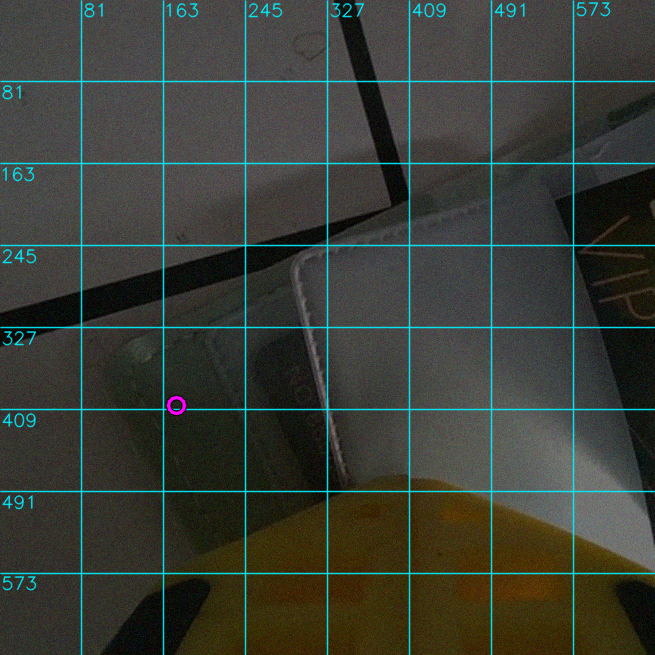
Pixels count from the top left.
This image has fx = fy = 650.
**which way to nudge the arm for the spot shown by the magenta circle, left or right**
left

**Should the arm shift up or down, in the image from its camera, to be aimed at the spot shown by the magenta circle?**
up

